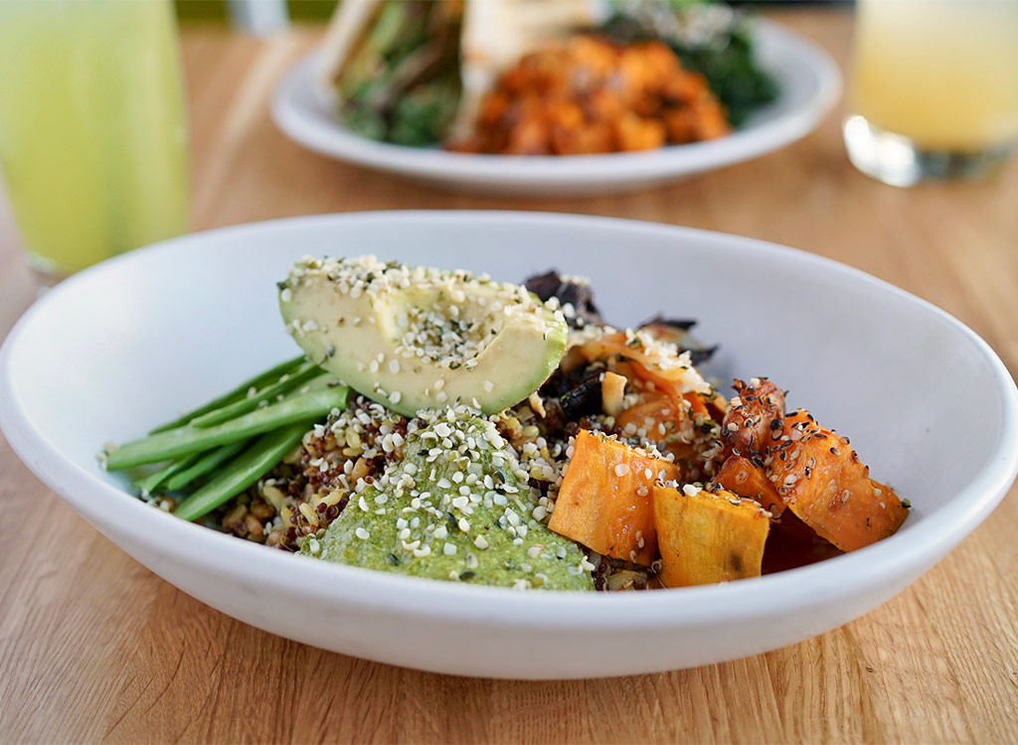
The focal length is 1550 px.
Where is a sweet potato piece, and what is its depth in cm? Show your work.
Pixel: (832, 486)
Edge pixels: (781, 429), (883, 537)
Apparent size = sqrt((883 - 781)**2 + (537 - 429)**2) = 149 px
True size ~ 3.6 cm
Depth = focal length * true size / apparent size = 1550 * 3.6 / 149 = 37.4 cm
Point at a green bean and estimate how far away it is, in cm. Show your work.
Pixel: (230, 429)
Edge pixels: (106, 464), (348, 395)
Apparent size = sqrt((348 - 106)**2 + (464 - 395)**2) = 252 px
True size ~ 6.6 cm
Depth = focal length * true size / apparent size = 1550 * 6.6 / 252 = 40.6 cm
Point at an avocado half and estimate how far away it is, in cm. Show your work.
Pixel: (422, 332)
Edge pixels: (279, 303), (560, 359)
Apparent size = sqrt((560 - 279)**2 + (359 - 303)**2) = 287 px
True size ~ 7.5 cm
Depth = focal length * true size / apparent size = 1550 * 7.5 / 287 = 40.5 cm
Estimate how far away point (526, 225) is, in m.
0.49
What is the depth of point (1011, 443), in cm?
35.6
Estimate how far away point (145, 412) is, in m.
0.44
